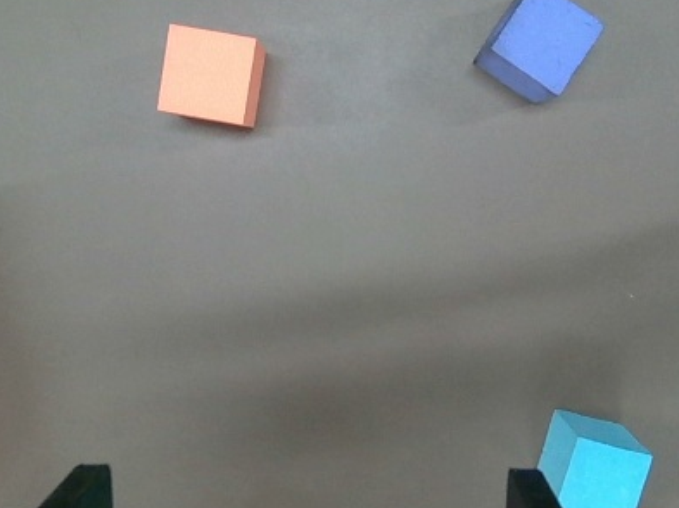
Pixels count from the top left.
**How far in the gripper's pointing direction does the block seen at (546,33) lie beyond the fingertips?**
About 0.311 meters.

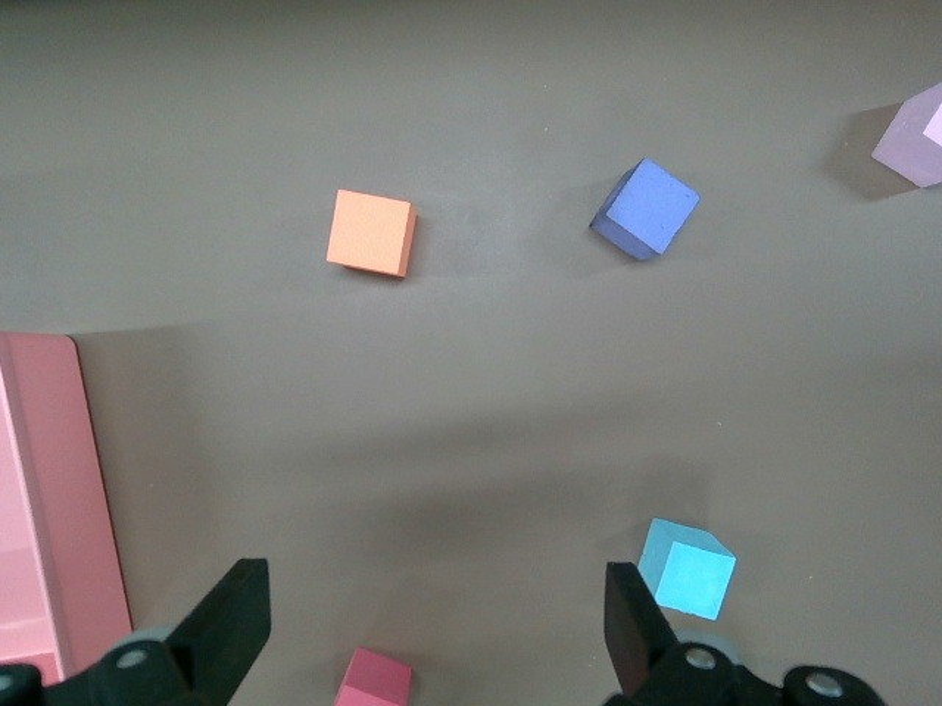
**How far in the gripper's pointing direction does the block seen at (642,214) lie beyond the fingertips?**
About 0.320 meters.

